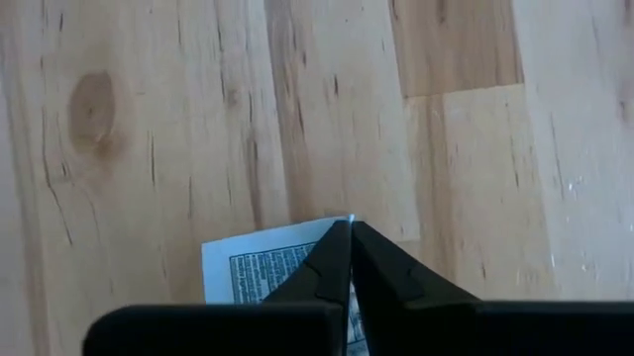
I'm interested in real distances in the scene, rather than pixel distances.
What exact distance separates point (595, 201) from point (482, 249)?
0.035m

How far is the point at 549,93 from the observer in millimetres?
88

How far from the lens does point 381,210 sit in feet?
0.292

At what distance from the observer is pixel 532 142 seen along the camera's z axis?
0.089 m

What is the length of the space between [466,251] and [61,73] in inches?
4.75

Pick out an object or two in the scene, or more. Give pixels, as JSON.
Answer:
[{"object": "white printed sachet", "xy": [260, 266]}]

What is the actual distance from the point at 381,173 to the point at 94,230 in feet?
0.267

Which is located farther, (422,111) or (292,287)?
(422,111)

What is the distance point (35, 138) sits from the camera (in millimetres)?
85

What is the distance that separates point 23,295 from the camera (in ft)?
0.284

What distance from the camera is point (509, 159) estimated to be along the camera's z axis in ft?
0.292

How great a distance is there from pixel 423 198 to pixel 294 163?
0.121ft

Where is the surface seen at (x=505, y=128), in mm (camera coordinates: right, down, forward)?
(51, -14, 89)

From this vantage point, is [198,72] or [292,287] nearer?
[292,287]

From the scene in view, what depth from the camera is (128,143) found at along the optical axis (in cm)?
8.8

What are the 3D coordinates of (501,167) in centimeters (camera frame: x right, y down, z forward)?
(5.0, -0.3, 8.9)

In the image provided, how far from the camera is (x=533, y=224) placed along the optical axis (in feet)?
0.295
